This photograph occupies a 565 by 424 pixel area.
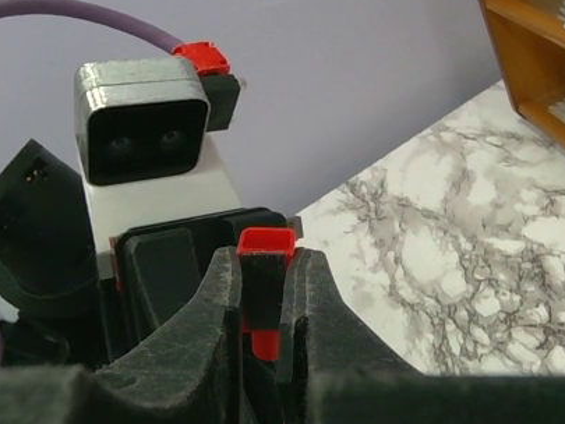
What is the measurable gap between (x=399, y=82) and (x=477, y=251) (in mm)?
297

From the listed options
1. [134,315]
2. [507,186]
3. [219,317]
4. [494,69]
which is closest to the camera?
[219,317]

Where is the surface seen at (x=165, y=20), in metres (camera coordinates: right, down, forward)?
(-0.130, -0.213, 0.667)

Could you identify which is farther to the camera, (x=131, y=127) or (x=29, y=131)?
(x=29, y=131)

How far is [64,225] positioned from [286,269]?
0.176 m

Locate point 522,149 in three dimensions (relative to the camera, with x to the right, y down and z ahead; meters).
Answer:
(0.266, -0.069, 0.658)

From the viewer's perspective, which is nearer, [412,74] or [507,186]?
[507,186]

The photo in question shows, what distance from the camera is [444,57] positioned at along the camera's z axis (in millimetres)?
793

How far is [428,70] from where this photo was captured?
79.5 centimetres

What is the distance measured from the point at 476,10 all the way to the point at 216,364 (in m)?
0.795

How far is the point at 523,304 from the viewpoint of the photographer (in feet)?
1.686

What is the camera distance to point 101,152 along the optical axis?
204mm

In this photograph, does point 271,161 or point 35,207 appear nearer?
point 35,207

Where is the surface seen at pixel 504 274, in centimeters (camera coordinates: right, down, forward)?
(20.2, 5.6, 54.7)

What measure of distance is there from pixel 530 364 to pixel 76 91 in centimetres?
40.9

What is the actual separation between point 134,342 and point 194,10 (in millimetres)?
541

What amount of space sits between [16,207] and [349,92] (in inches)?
22.37

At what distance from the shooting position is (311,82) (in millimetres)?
753

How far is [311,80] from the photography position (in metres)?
0.752

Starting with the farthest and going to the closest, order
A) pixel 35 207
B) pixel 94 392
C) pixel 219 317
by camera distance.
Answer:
pixel 35 207 > pixel 219 317 > pixel 94 392

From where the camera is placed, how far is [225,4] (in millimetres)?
678

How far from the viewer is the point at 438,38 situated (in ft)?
2.552

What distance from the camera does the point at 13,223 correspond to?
265mm
